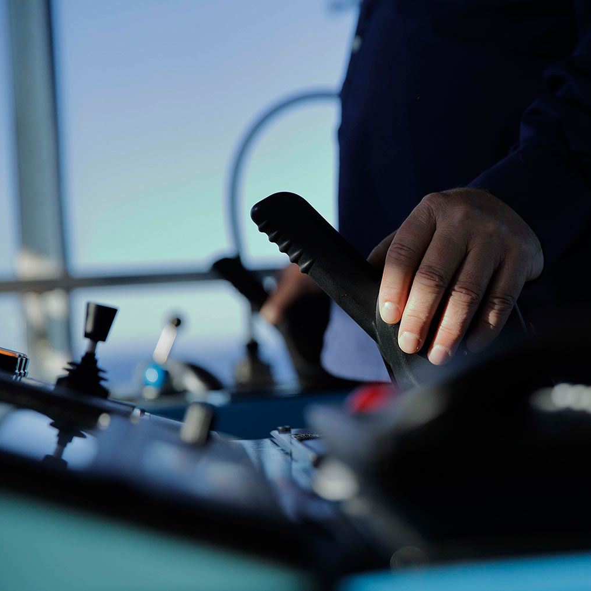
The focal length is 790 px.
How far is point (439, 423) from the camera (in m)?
0.430
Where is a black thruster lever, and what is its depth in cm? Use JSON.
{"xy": [337, 277], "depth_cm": 64.1}
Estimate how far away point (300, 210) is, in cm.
63.4
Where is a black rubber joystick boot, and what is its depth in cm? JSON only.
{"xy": [88, 363], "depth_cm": 77.3}
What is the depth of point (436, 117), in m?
0.895
